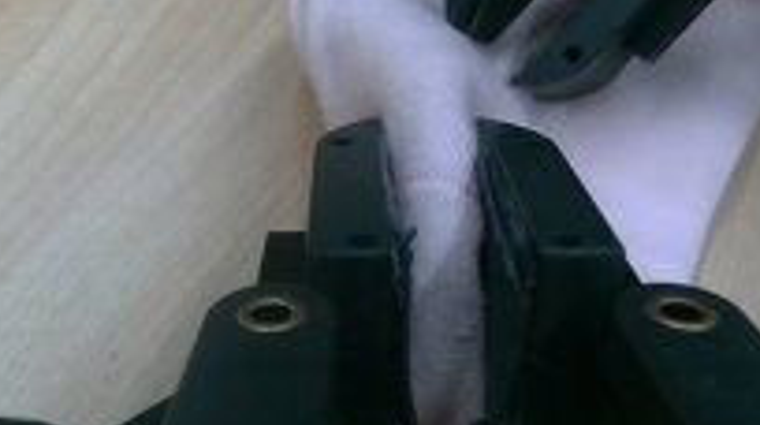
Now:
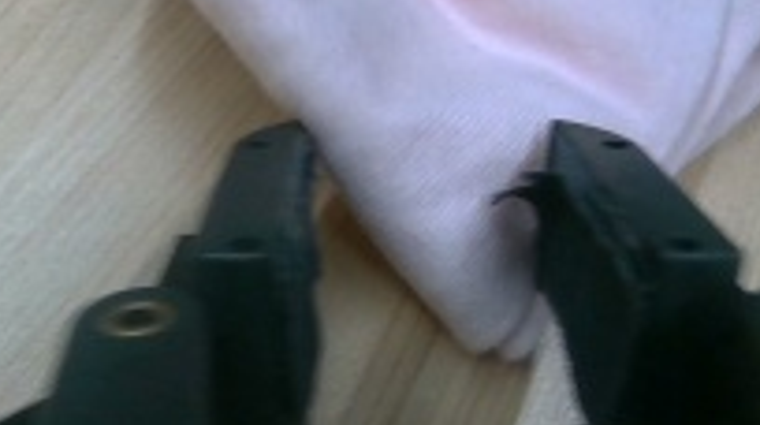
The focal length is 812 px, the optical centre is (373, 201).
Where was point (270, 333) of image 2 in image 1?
moved
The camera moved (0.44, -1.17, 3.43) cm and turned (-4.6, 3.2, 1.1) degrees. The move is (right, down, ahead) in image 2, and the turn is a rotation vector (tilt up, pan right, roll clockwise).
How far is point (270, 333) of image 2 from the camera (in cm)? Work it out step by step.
Same point in image 1: it moved, so can't triangulate
Depth ≈ 7.3 cm
